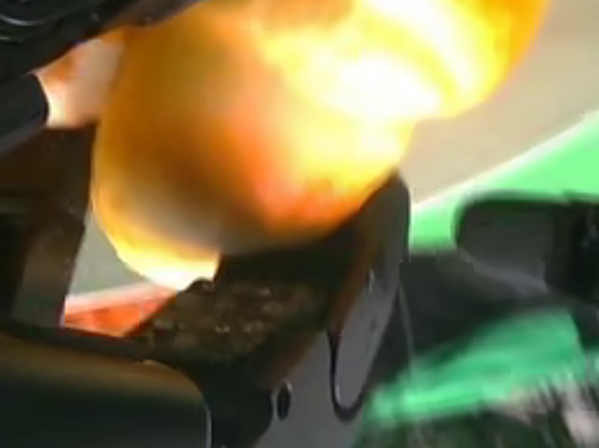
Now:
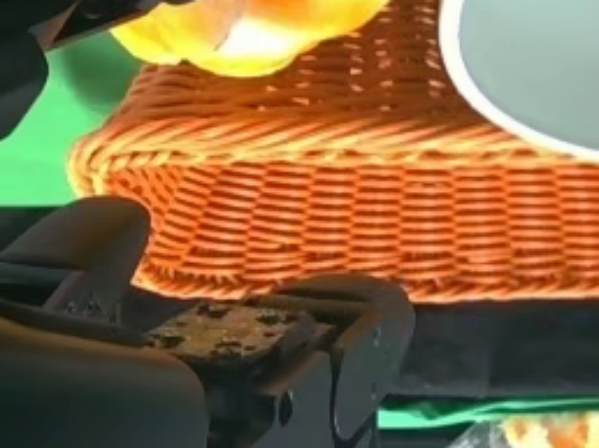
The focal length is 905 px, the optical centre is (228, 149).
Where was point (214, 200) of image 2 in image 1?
out of view
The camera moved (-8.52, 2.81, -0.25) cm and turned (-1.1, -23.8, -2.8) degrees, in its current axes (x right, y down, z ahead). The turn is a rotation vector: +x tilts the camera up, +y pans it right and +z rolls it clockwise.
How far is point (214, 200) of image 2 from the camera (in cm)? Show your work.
Match in image 1: out of view, so can't triangulate
Estimated depth ≈ 40.7 cm
